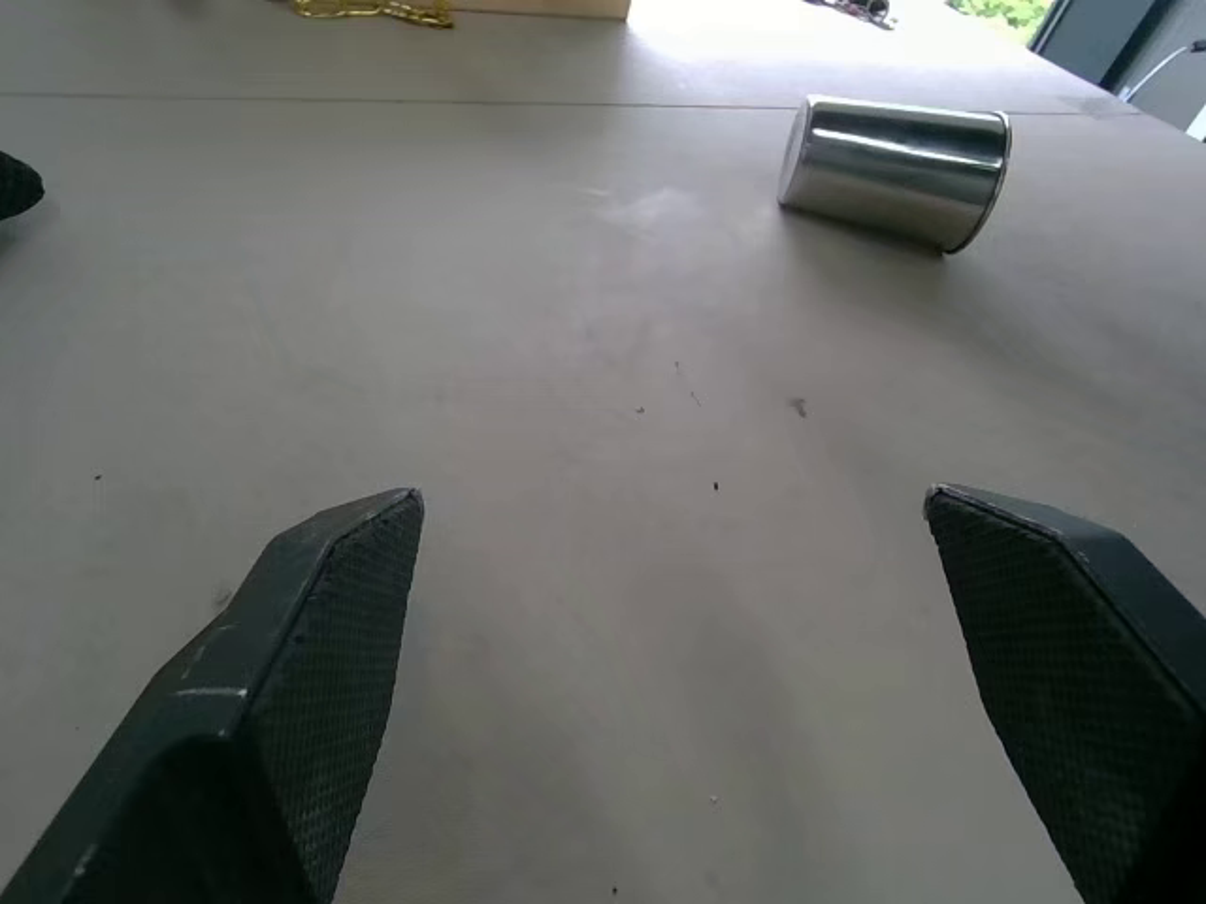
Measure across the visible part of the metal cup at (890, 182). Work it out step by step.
Real size ≈ 4.8 cm
Endpoints: (879, 229), (909, 107)
Size in pixels = sqrt((909 - 879)^2 + (229 - 107)^2) = 126 px
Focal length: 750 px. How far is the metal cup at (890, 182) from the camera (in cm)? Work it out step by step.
Distance from the camera = focal length * real size / size in pixels = 750 * 4.8 / 126 = 28.6 cm
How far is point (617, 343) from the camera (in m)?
0.222
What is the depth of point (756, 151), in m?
0.352
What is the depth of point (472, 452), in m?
0.178
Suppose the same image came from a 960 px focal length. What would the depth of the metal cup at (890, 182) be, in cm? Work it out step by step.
Distance from the camera = focal length * real size / size in pixels = 960 * 4.8 / 126 = 36.6 cm
